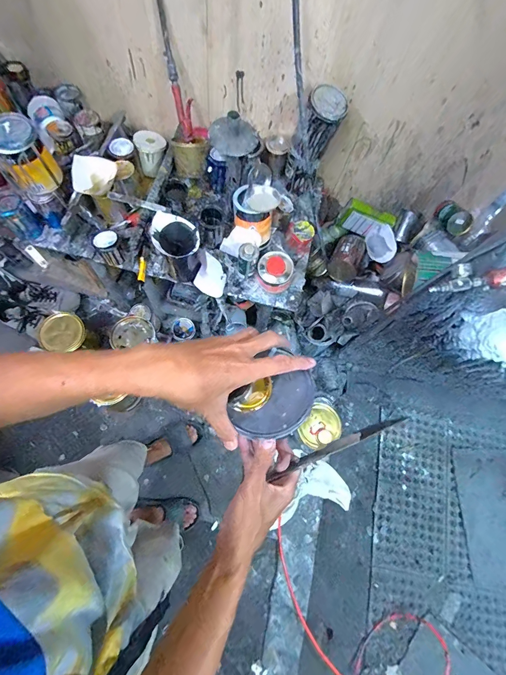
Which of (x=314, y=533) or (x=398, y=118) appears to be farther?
(x=314, y=533)

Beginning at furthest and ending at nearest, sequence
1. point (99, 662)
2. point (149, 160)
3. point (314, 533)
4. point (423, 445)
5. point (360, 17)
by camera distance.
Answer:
point (423, 445)
point (314, 533)
point (149, 160)
point (360, 17)
point (99, 662)

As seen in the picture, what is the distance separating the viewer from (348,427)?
52.99 inches

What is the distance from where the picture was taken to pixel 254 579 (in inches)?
44.66

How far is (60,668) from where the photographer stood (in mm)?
304

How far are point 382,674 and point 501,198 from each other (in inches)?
61.84

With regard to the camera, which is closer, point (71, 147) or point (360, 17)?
point (360, 17)

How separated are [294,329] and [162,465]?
29.29 inches

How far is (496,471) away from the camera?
130.7 centimetres

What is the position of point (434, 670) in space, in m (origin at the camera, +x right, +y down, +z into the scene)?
(0.594, 1.092, 1.032)

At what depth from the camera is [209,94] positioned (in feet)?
2.92

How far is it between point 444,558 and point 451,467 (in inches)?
13.17

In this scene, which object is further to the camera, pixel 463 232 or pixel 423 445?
pixel 423 445

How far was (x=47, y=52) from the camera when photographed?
0.95m

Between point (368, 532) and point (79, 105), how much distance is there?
5.694ft

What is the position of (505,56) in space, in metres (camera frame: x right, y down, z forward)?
(0.559, -0.621, 0.696)

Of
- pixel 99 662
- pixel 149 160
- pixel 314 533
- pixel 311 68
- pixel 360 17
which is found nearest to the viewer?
pixel 99 662

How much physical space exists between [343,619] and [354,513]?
338 millimetres

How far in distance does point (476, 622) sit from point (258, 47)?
1950 mm

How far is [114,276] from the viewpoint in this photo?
123.5 centimetres

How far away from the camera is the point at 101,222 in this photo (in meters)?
0.90

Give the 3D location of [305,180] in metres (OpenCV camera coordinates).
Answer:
(0.160, -0.479, 0.961)

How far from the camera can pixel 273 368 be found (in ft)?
1.15
